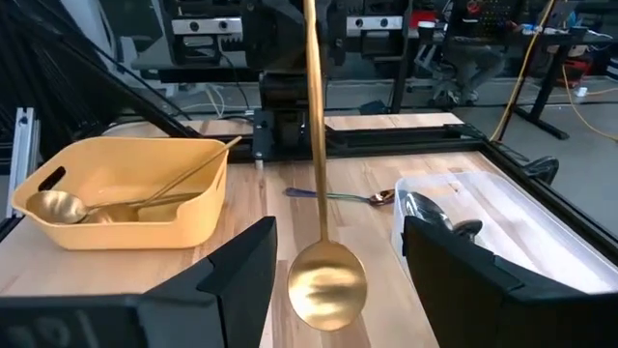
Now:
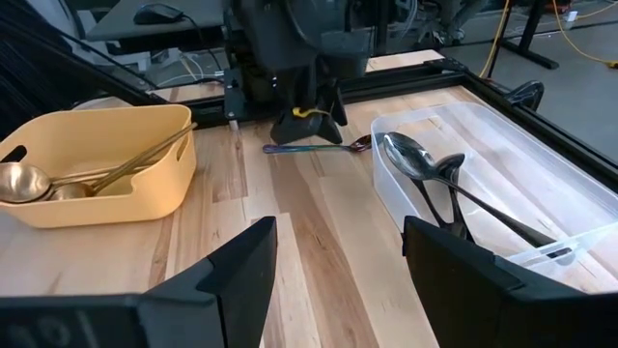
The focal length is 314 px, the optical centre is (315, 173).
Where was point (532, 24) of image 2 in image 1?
[544, 95]
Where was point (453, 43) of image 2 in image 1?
[466, 103]
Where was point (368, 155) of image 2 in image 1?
[387, 210]
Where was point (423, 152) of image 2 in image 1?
[443, 216]
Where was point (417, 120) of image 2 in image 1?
[438, 183]
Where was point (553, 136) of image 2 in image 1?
[568, 213]
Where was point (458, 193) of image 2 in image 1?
hidden
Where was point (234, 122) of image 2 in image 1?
[260, 161]
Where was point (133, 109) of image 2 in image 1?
[173, 141]
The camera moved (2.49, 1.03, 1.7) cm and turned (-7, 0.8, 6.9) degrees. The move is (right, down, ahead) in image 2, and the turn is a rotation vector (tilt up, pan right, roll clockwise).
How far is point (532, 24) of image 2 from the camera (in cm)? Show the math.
Match in image 1: (544, 95)
Lens distortion: small
Corrected for the turn = (544, 95) rotated by (7, -0.8, -6.9) degrees = (534, 26)
Shift in x = 534 − 532 = 2 px, too small to triangulate
Estimated depth ≈ 269.8 cm
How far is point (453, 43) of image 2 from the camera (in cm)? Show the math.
Match in image 1: (466, 103)
Lens distortion: small
Corrected for the turn = (466, 103) rotated by (7, -0.8, -6.9) degrees = (454, 44)
Shift in x = 454 − 453 = 1 px, too small to triangulate
Estimated depth ≈ 311.5 cm
